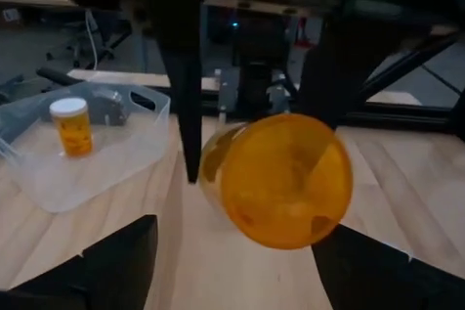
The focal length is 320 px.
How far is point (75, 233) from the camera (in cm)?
33.2
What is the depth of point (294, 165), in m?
0.092
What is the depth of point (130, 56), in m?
3.379
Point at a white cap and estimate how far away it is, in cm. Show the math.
Pixel: (67, 107)
Opposite edges: (50, 107), (86, 107)
Size in the image = 86 − 50 = 36 px
Actual size ≈ 4.6 cm
Distance = focal length × actual size ÷ size in the image = 320 × 4.6 ÷ 36 = 40.9 cm
